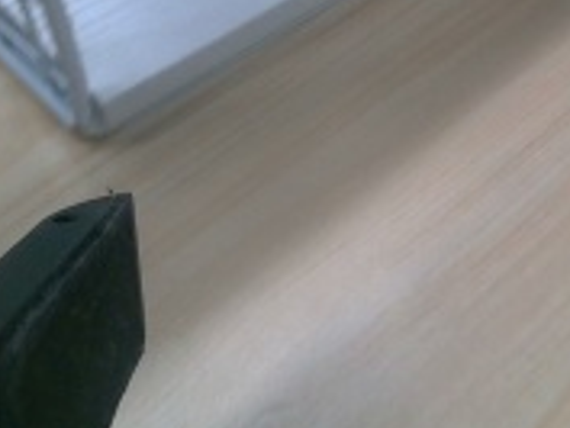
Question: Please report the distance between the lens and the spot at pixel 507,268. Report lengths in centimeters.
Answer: 16.0 cm

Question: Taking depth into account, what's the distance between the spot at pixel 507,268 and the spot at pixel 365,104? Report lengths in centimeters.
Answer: 5.8 cm

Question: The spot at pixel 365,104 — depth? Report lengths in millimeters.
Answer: 187 mm

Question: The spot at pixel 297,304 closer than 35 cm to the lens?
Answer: Yes

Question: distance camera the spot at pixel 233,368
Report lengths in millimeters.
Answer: 144 mm

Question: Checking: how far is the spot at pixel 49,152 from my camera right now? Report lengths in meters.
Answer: 0.173 m

